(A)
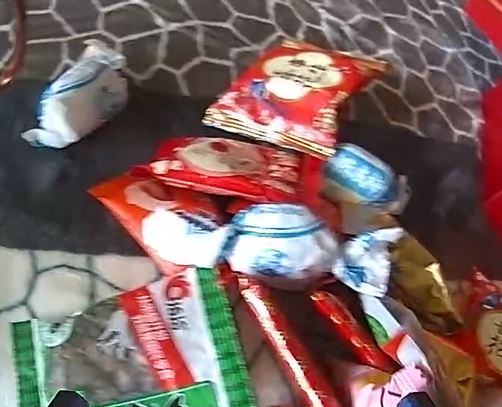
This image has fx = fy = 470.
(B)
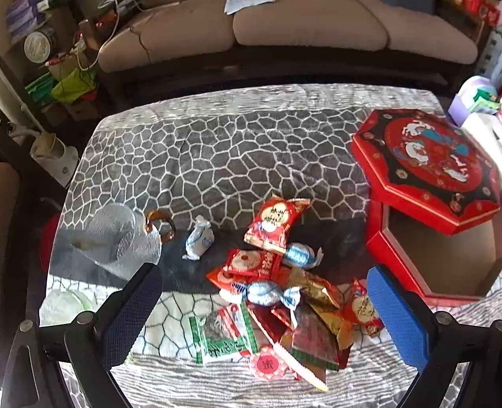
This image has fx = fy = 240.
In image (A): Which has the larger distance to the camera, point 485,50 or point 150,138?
Point 485,50
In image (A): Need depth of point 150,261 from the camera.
Around 19.9cm
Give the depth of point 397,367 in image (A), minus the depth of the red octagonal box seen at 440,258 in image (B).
-13.2cm
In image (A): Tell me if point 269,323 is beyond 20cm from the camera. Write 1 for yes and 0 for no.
0
